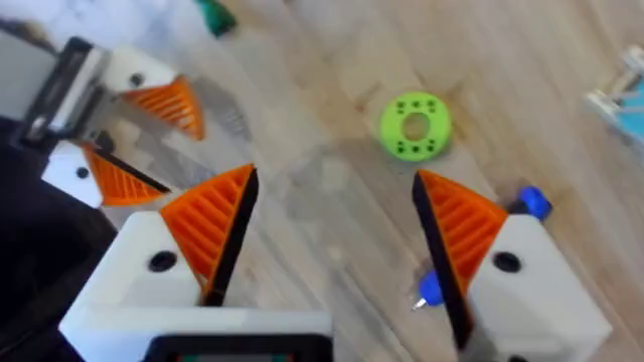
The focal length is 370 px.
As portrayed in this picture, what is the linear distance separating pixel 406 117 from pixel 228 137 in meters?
0.236

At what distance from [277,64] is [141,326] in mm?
424

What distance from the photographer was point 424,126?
0.483 meters

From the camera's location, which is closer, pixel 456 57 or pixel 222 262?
pixel 222 262

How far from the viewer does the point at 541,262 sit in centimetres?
12.7

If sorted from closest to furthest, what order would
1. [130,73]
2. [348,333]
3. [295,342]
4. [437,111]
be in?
[295,342]
[130,73]
[437,111]
[348,333]

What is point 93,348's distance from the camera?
0.366ft

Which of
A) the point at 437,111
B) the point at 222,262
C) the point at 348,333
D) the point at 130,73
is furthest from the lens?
the point at 348,333

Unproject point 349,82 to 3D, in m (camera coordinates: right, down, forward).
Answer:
(0.031, -0.123, 0.487)

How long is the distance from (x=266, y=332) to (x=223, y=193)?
0.081 meters

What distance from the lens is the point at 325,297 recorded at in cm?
51.6

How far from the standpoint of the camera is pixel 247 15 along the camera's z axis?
0.479 m

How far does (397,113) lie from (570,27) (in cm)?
25.3

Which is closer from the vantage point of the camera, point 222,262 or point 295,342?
point 295,342

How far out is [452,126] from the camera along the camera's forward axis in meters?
0.493

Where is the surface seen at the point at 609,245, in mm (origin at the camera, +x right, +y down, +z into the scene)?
(392, 97, 509)

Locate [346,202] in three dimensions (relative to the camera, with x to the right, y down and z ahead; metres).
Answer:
(0.028, 0.037, 0.503)

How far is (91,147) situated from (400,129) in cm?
34.3

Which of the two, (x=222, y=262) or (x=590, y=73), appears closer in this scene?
(x=222, y=262)

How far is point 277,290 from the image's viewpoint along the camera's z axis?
0.515 meters

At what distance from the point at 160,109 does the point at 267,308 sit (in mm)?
317

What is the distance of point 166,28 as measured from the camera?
48.0 centimetres

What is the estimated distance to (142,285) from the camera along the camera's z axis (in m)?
0.121
